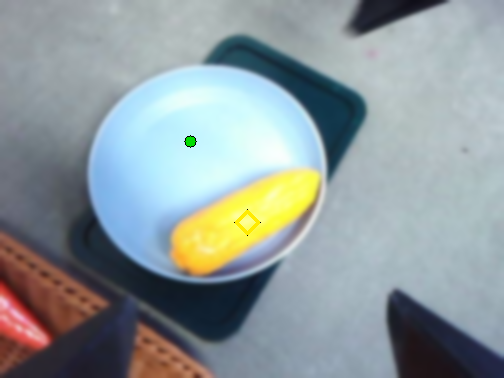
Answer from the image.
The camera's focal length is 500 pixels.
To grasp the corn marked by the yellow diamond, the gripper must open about 4.6 cm.
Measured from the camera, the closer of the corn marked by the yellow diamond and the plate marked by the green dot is the corn.
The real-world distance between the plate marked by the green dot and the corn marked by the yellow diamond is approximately 11.4 cm.
